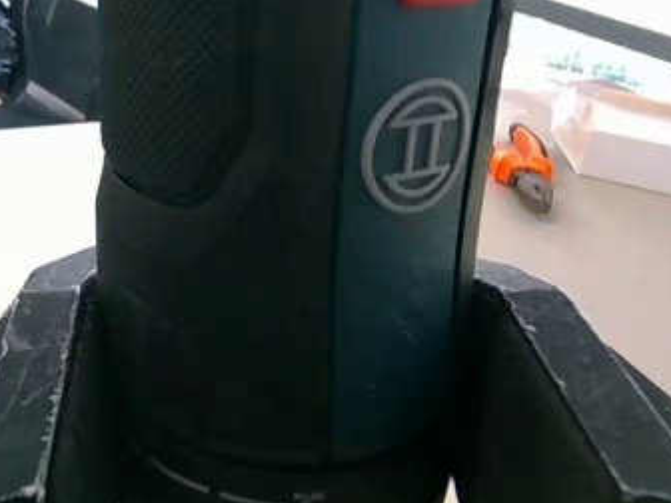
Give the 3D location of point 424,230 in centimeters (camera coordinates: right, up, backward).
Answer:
(0.7, 0.2, -6.7)

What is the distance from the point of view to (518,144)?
638 mm

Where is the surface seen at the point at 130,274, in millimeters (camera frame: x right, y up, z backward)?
(-18, -2, -69)

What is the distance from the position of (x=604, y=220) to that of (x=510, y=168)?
73 mm

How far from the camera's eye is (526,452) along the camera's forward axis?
2.88 inches

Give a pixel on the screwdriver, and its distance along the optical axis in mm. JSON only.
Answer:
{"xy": [316, 112], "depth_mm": 59}

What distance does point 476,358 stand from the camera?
82mm

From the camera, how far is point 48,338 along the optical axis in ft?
0.226

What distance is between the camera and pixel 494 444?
0.259 feet

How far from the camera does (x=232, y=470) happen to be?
0.074 m

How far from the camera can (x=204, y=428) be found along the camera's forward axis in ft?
0.239

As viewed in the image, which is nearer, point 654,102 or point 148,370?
point 148,370

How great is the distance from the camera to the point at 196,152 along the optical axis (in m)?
0.062

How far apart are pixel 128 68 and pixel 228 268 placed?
0.018 meters

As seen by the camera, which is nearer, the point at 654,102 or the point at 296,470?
the point at 296,470

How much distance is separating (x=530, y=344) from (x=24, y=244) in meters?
0.413

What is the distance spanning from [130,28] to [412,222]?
2.8 cm
